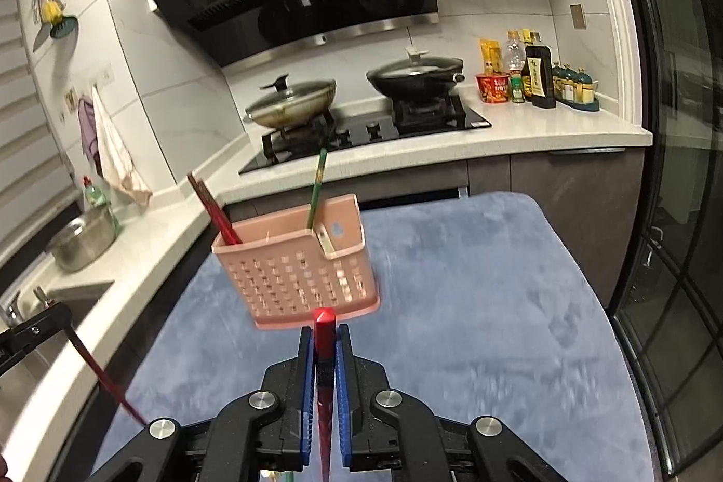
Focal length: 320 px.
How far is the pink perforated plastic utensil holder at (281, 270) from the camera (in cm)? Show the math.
Actual size ≈ 18.0 cm
Edge pixels: (233, 284), (367, 251)
Size in the image = √((367 - 233)² + (284 - 251)²) = 138 px
Distance from the camera = focal length · actual size / size in the image = 320 · 18.0 / 138 = 41.7 cm
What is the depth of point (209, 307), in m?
0.54
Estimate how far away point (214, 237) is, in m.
0.84
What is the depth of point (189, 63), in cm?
95.5
